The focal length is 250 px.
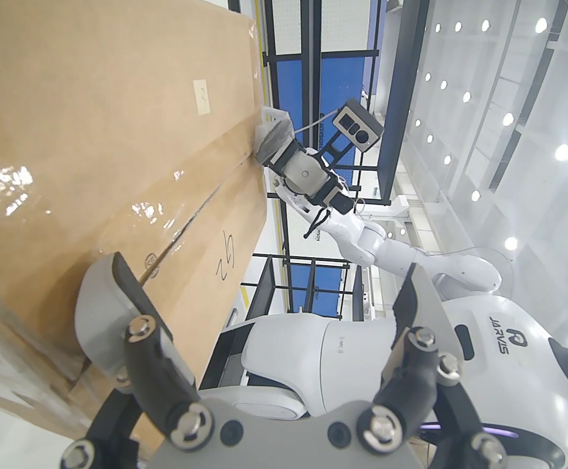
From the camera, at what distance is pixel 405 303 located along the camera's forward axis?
0.326ft

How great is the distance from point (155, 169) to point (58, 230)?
0.193 feet

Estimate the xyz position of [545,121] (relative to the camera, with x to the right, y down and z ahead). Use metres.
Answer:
(4.350, -1.906, 3.967)

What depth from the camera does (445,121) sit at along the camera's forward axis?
220.60 inches

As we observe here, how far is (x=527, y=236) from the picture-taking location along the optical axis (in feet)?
13.338

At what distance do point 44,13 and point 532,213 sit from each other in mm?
5832

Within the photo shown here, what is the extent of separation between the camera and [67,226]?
0.271 ft

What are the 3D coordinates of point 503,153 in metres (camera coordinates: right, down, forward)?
(3.985, -1.471, 4.456)

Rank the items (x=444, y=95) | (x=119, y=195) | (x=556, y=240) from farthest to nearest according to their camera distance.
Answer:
(x=444, y=95)
(x=556, y=240)
(x=119, y=195)

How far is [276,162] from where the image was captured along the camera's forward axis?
329mm

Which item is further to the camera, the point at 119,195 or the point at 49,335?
the point at 119,195

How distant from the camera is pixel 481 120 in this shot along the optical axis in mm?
4808

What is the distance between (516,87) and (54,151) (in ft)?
20.611

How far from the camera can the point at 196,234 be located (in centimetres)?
17.6

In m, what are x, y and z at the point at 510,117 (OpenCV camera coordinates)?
(3.975, -2.070, 4.307)

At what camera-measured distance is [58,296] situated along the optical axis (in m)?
0.080

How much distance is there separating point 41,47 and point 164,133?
6.6 cm

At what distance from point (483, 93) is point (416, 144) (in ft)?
6.161

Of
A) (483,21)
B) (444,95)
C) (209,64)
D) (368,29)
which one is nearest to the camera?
(209,64)

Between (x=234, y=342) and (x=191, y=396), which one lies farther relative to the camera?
(x=234, y=342)

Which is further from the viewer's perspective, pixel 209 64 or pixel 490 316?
pixel 490 316

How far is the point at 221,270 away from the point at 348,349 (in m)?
0.404

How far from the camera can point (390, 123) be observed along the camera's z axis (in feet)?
3.431
